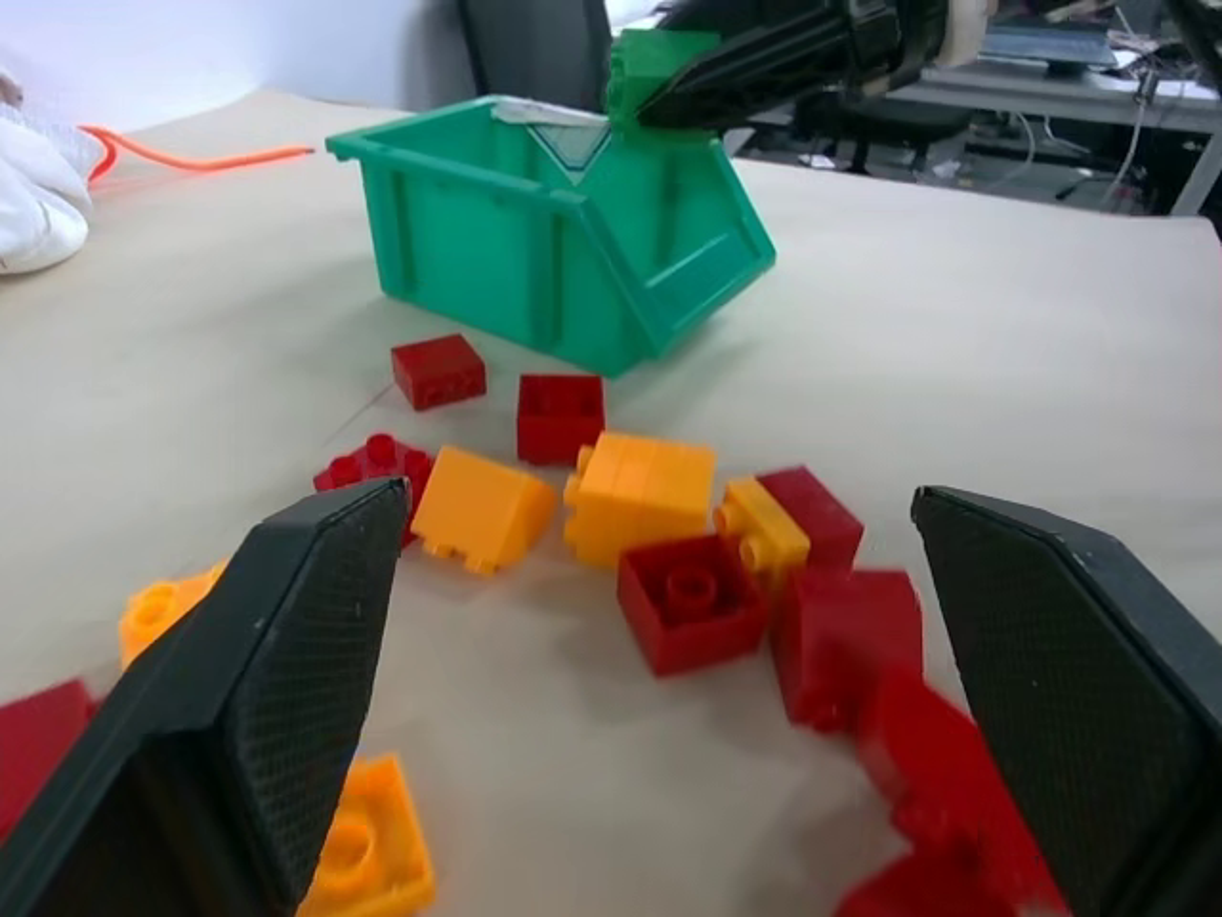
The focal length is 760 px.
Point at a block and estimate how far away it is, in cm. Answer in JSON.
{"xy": [485, 511], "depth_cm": 22.9}
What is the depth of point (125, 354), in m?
0.346
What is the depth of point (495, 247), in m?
0.341
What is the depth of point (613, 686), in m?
0.205
